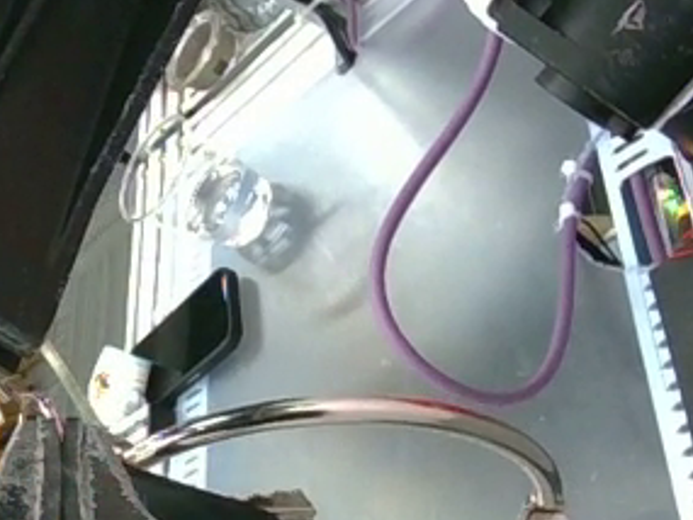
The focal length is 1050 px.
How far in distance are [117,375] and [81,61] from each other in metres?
0.682

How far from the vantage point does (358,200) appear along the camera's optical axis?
75.1 centimetres

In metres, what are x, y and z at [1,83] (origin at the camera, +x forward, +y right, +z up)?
(0.157, -0.053, 0.028)

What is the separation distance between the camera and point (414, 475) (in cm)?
61.0

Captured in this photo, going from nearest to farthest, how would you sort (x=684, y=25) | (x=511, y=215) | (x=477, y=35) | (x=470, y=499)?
1. (x=684, y=25)
2. (x=470, y=499)
3. (x=511, y=215)
4. (x=477, y=35)

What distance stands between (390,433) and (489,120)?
20.1 cm

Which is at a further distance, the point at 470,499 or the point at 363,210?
the point at 363,210

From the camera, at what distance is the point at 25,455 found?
11.8 centimetres

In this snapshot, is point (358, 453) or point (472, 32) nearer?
point (358, 453)

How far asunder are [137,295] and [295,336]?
0.250 m

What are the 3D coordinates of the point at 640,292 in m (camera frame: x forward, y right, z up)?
(0.551, 0.135, -0.017)

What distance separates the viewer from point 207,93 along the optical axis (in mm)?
983

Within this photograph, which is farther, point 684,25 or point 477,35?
point 477,35

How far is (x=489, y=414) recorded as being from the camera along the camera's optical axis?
0.587 metres

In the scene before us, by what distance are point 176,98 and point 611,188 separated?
538mm

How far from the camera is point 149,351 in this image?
86.1 cm

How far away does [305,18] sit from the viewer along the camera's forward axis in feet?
2.762

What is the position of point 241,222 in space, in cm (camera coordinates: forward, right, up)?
(82.5, -8.3, 2.9)

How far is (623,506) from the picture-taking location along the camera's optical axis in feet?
1.676

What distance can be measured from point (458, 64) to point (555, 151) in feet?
0.412

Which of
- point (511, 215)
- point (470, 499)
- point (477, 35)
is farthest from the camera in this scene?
point (477, 35)

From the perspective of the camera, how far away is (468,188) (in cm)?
67.4

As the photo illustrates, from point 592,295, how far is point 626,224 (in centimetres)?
3.9
